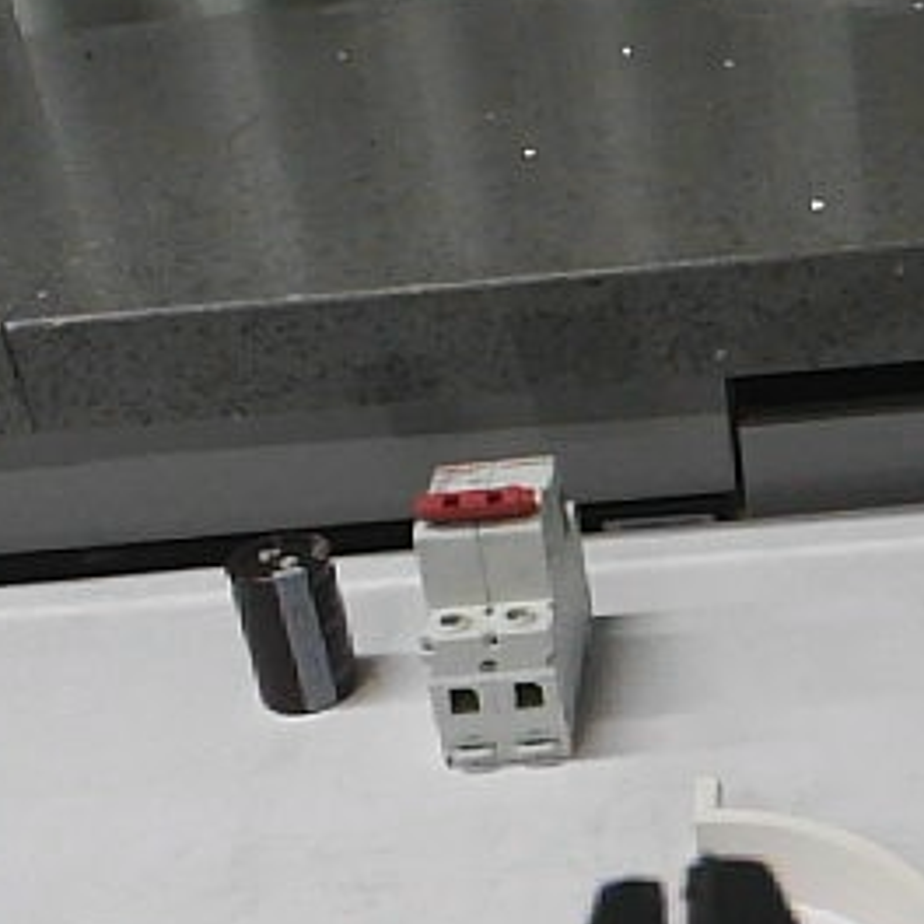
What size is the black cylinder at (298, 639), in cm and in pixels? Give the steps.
True span ≈ 5.2 cm
Edges: (273, 535), (316, 709)
Span in pixels = √((316 - 273)² + (709 - 535)²) = 179 px
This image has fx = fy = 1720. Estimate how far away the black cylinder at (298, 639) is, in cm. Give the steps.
Distance = focal length × true span / span in pixels = 1720 × 5.2 / 179 = 50.0 cm
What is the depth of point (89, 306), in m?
0.565
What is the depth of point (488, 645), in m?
0.456
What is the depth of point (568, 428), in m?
0.585
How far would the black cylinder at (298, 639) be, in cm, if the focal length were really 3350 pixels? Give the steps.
Distance = focal length × true span / span in pixels = 3350 × 5.2 / 179 = 97.3 cm
